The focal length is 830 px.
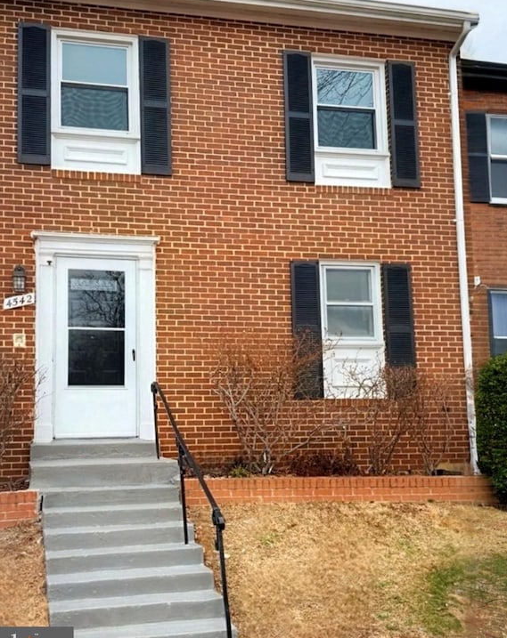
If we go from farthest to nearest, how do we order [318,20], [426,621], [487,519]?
[318,20], [487,519], [426,621]

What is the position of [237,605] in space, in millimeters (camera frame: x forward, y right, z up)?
(6963, -134, -2385)

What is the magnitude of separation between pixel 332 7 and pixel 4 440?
22.4ft

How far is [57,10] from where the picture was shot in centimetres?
1018

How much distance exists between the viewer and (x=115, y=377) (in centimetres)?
990

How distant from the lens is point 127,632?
6420 millimetres

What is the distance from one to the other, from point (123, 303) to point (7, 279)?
1376mm

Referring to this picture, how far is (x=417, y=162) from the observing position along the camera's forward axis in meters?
11.3

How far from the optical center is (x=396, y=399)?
10.1 m

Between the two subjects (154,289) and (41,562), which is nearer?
(41,562)

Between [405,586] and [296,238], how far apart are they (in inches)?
188

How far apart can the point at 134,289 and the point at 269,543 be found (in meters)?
3.63

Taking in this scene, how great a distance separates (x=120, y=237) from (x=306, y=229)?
2410 millimetres

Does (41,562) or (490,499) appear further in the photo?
(490,499)

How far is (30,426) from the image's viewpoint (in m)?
9.39

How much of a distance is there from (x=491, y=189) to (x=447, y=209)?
1142 mm

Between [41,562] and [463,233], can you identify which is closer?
[41,562]

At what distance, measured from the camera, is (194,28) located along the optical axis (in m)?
10.7

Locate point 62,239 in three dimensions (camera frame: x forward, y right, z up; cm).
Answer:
(982, -226, 94)

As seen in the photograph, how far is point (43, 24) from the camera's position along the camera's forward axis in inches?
397

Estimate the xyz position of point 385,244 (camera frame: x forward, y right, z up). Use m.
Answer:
(11.01, 1.74, 0.99)

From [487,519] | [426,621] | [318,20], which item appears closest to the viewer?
[426,621]

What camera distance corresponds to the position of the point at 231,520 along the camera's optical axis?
831 cm
